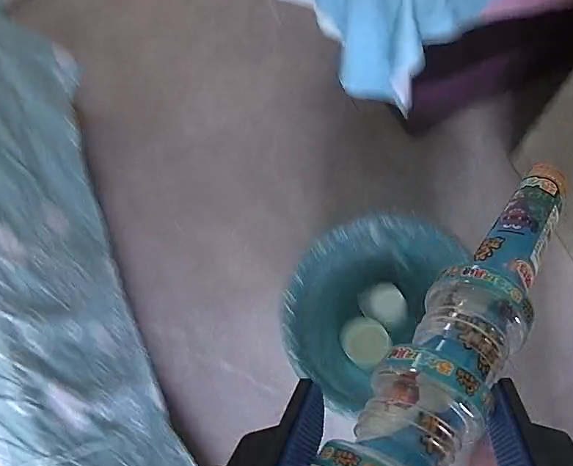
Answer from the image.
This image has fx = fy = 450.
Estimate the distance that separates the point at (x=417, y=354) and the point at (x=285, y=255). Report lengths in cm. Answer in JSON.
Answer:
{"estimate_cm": 71.4}
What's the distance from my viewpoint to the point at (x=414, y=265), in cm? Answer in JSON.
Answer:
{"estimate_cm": 61.4}
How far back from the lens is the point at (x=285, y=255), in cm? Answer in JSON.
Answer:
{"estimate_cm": 81.8}
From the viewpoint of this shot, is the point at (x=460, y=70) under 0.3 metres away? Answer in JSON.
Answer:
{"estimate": false}
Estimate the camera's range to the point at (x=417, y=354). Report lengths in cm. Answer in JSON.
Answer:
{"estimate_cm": 10.5}
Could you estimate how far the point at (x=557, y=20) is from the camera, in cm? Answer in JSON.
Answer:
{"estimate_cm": 59.4}
